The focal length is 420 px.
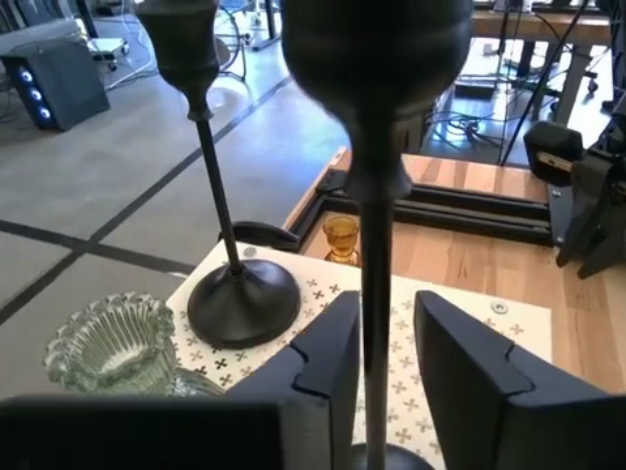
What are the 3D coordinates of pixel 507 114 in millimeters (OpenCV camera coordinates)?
(1086, -672, 2263)

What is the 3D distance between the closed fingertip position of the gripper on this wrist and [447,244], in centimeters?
45.7

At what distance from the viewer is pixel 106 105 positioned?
3.175 m

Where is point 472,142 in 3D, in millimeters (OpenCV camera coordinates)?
(826, -474, 2117)

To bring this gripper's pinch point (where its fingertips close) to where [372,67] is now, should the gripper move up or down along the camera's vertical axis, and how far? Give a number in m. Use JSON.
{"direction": "up", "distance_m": 0.044}

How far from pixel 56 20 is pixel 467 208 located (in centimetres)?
346.6

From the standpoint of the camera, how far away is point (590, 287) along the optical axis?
1.490ft

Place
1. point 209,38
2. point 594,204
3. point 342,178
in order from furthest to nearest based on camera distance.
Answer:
point 342,178 > point 594,204 > point 209,38

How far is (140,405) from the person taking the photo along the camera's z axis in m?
0.036

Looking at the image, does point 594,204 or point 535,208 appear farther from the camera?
point 535,208

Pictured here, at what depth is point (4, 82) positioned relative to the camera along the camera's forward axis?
10.472 feet

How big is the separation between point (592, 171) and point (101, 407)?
1.162ft

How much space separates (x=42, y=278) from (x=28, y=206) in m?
0.634

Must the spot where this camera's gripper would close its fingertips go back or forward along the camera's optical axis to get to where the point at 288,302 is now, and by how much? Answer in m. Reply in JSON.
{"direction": "forward", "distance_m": 0.146}

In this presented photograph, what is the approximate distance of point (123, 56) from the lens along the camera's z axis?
153.99 inches

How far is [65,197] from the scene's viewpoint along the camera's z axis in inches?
89.43

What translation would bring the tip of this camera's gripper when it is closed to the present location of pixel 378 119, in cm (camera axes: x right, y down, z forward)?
(-1.0, -3.8, -4.4)

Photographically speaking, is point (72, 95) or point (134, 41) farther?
point (134, 41)

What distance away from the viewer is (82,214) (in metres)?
2.140

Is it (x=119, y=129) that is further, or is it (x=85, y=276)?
(x=119, y=129)

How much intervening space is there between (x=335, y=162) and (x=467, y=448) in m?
0.643

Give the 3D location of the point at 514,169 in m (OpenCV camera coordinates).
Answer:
(0.319, -0.104, 0.643)

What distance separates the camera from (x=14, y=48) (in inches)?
110.31

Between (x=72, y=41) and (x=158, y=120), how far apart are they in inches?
28.99

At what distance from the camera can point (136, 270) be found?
1.785m

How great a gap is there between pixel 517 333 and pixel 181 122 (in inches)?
116.75

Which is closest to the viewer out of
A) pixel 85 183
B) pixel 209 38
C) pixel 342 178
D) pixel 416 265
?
pixel 209 38
